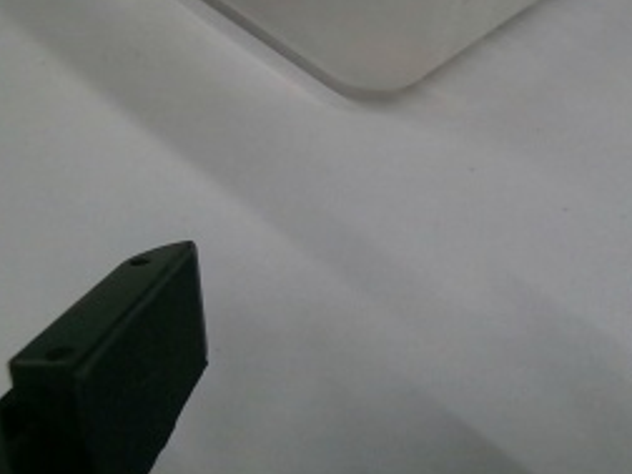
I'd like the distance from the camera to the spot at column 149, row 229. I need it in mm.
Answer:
153
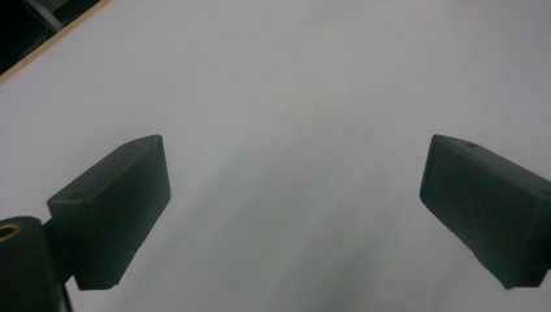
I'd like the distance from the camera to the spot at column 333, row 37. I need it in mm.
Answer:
222
